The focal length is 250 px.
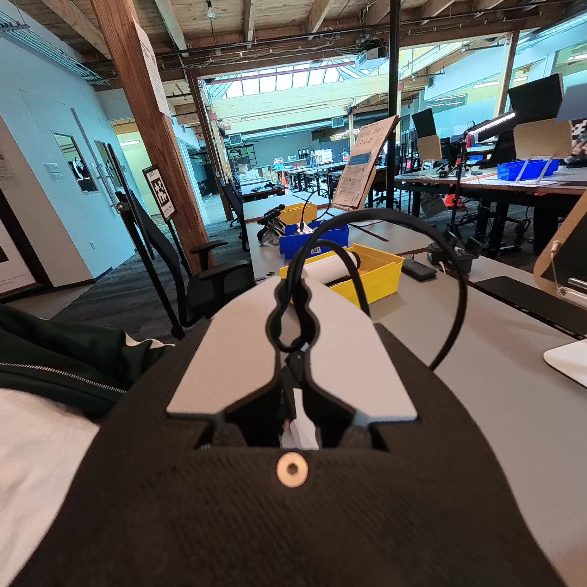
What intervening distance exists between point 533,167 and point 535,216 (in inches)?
14.14

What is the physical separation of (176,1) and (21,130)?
9.529 feet

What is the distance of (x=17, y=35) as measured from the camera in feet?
9.959

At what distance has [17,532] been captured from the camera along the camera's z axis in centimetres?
21.4

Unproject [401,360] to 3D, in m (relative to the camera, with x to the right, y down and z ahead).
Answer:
(0.034, 0.021, 0.081)

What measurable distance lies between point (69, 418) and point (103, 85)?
6.898 metres

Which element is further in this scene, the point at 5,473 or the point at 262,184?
the point at 262,184

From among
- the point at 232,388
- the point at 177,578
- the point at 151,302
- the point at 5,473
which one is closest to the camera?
the point at 177,578

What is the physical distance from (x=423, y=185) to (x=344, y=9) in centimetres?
457.4

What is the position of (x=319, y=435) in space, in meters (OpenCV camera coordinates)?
(0.029, 0.161, 0.289)

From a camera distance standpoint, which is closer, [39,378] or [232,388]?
[232,388]

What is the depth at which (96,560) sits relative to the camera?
3.9cm

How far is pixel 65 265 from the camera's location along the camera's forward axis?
11.339 feet

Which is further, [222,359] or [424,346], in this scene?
[424,346]

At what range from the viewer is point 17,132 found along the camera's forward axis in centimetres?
291.1

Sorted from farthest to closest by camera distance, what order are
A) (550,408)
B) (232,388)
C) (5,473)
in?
(550,408)
(5,473)
(232,388)

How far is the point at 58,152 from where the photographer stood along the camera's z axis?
350.8 cm

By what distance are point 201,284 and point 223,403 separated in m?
1.533

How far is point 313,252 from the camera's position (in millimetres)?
1025

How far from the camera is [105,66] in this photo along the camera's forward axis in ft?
14.682

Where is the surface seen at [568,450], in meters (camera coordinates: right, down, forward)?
(0.350, 0.200, 0.325)

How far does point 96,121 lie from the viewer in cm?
465.2

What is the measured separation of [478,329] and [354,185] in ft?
3.392
